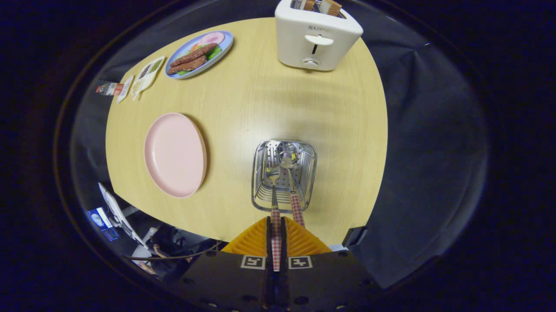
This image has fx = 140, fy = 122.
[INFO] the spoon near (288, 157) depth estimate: 10 inches
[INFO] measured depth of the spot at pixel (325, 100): 10 inches
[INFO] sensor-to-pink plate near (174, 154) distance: 10 inches
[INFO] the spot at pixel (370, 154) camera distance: 11 inches
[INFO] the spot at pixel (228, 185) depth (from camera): 11 inches
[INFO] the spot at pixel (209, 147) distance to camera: 11 inches
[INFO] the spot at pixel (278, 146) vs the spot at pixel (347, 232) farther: the spot at pixel (347, 232)
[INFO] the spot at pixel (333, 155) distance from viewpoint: 11 inches
